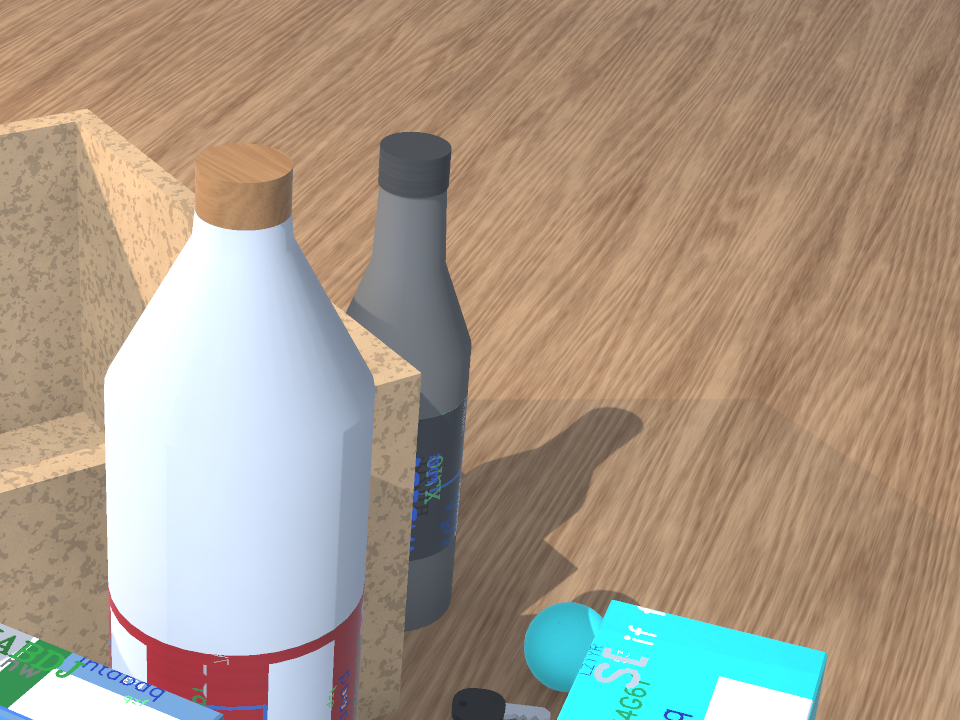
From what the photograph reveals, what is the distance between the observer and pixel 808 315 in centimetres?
123.3

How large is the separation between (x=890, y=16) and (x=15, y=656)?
1.277 metres

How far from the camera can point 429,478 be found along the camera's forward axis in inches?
34.93

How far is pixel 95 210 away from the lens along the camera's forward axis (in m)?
0.991

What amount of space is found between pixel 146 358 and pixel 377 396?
0.172 m

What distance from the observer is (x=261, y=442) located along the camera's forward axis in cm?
61.7

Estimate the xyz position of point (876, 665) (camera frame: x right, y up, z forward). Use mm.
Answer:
(184, -142, 929)

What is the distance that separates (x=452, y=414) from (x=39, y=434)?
274 mm

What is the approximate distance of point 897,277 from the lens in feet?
4.228

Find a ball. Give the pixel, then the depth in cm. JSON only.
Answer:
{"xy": [560, 643], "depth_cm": 87.3}

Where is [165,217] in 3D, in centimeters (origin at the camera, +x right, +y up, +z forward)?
(-14.6, 6.6, 92.7)

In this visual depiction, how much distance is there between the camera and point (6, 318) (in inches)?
39.89

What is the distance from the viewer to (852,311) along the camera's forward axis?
48.90 inches

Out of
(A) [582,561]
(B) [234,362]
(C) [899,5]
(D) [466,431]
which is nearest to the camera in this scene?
(B) [234,362]

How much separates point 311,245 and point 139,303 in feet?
0.992

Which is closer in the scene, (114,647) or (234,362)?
(234,362)

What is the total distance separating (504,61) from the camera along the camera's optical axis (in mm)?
1575

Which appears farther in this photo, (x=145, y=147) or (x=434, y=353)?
(x=145, y=147)
